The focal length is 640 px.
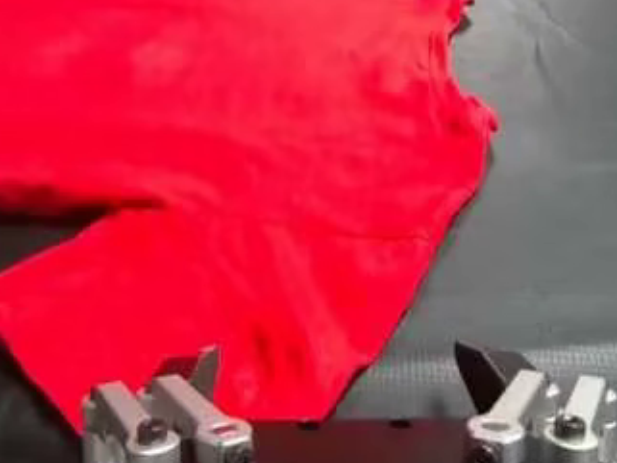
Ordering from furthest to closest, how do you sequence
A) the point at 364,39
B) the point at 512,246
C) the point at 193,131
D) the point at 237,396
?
1. the point at 364,39
2. the point at 193,131
3. the point at 512,246
4. the point at 237,396

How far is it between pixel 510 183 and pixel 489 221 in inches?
1.36

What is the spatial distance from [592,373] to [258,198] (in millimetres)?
168

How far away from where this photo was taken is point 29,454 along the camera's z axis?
0.226 metres

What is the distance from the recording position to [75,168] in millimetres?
334

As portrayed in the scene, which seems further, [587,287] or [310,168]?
[310,168]

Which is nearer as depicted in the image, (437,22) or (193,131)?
(193,131)

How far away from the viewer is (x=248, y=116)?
1.226 feet

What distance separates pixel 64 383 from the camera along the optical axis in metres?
0.239

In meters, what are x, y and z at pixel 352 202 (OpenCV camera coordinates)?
(0.022, -0.014, 0.313)

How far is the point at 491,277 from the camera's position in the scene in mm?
278

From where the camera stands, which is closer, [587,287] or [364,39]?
[587,287]

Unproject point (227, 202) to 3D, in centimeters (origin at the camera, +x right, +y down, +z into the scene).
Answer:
(-4.0, -1.4, 31.3)

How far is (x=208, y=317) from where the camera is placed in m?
0.260

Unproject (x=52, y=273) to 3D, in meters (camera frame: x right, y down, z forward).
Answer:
(-0.111, 0.018, 0.276)

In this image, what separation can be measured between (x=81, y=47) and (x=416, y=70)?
0.780 feet

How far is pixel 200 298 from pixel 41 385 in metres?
0.069

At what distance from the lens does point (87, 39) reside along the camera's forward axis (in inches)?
17.94

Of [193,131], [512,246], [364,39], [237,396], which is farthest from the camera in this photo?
[364,39]

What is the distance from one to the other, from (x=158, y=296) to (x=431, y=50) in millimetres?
255

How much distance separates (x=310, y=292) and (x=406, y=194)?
81 mm

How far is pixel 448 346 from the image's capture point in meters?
0.252

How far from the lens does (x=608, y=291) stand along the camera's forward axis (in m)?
0.270
